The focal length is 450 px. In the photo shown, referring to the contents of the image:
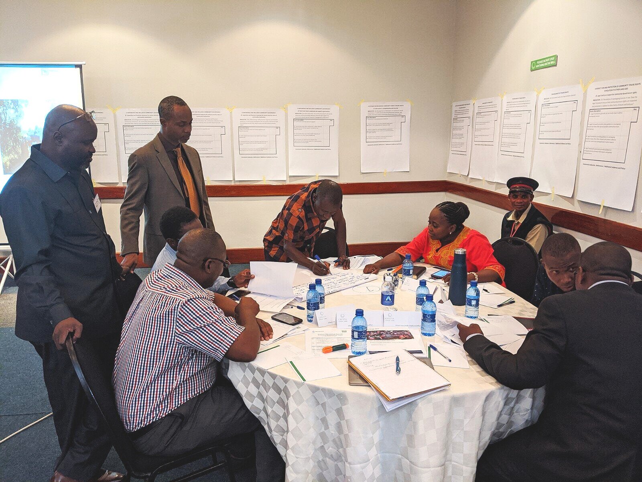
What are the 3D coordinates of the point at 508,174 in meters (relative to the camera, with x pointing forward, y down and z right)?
(4.15, -0.61, 1.72)

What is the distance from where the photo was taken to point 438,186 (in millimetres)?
5480

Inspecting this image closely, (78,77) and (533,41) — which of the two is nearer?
(533,41)

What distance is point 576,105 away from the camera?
129 inches

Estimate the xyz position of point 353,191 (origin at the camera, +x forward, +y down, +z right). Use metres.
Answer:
(5.32, -0.58, 0.38)

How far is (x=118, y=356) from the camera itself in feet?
5.68

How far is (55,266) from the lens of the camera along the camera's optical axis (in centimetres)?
204

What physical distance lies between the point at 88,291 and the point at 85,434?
24.6 inches

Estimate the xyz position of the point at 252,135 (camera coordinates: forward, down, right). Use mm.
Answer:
(5035, -1174, -759)

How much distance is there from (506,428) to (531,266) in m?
1.32

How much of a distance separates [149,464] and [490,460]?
1209 mm

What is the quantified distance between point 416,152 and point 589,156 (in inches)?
92.1

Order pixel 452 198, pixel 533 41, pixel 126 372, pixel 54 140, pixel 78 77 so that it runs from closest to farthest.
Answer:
1. pixel 126 372
2. pixel 54 140
3. pixel 533 41
4. pixel 78 77
5. pixel 452 198

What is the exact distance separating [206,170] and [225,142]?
371 millimetres

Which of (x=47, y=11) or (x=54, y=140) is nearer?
(x=54, y=140)

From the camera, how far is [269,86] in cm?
496

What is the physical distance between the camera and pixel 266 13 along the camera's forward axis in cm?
480

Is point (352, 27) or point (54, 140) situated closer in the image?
point (54, 140)

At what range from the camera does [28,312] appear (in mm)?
1941

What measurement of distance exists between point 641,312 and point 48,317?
213 centimetres

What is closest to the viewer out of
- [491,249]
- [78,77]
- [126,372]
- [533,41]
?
[126,372]

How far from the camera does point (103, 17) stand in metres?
4.61

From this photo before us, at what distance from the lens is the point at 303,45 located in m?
4.92
